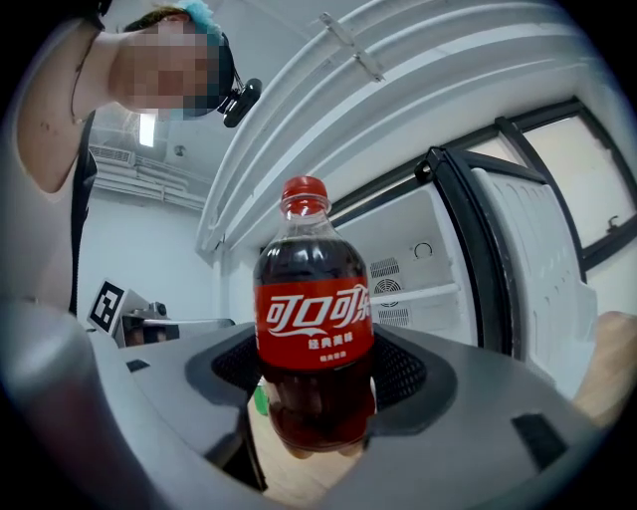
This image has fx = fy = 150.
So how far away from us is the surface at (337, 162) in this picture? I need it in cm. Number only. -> 84.3
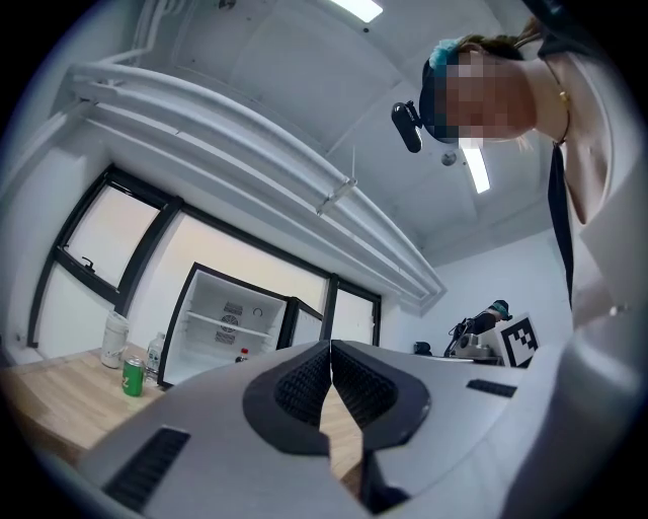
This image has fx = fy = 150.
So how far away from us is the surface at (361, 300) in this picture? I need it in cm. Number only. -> 191.3
